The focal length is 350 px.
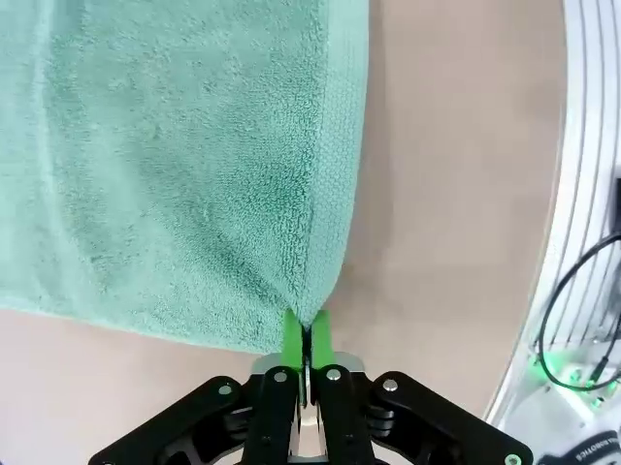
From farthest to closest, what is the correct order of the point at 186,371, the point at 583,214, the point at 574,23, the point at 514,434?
the point at 514,434
the point at 583,214
the point at 574,23
the point at 186,371

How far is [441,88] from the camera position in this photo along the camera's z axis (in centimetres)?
14.7

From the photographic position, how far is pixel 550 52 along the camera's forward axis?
136 mm

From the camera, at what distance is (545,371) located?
349 millimetres

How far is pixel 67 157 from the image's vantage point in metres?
0.15

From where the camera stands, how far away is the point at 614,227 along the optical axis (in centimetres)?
30.3

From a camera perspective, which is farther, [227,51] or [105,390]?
[105,390]

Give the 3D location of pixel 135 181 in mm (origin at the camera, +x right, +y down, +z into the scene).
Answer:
(-84, -27, 154)

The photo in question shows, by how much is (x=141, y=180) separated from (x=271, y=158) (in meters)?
0.06

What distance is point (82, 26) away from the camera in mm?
127

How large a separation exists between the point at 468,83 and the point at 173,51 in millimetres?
137

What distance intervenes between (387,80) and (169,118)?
10.0cm

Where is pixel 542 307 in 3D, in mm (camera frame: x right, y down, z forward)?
(266, 79, 337)

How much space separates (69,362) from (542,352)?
0.48m

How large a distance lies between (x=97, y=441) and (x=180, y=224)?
0.24m

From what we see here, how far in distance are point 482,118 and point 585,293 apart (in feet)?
1.09

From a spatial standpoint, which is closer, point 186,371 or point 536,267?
point 536,267

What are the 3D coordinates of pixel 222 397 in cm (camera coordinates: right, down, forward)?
(-2.6, 4.7, 9.4)

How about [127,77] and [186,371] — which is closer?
[127,77]

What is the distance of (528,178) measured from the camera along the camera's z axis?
159 mm

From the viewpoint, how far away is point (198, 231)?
0.520 feet

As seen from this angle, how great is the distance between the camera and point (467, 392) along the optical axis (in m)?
0.21

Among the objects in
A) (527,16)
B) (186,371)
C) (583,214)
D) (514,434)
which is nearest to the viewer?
(527,16)
